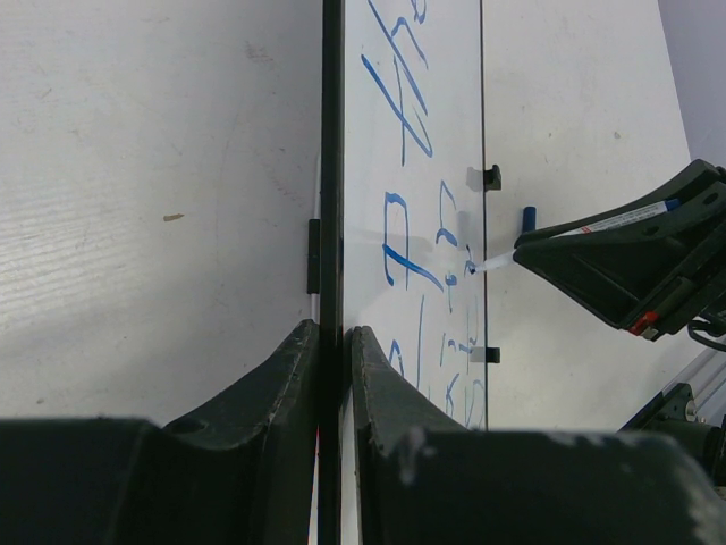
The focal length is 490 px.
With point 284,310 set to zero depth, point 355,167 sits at -7.3 in.
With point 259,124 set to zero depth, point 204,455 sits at -11.5 in.
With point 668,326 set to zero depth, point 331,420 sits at -6.6 in.
